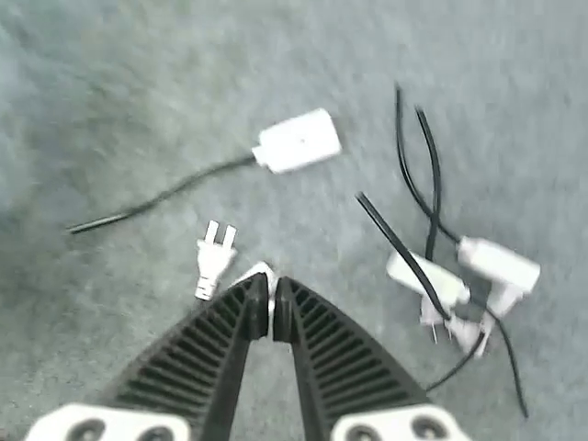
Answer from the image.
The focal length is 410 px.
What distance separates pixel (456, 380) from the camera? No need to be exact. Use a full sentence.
From the lens, pixel (456, 380) is about 32 cm away.

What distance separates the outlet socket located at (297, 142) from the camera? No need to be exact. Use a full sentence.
From the lens, the outlet socket located at (297, 142) is about 28 cm away.

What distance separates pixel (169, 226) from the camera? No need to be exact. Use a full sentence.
From the lens, pixel (169, 226) is about 28 cm away.

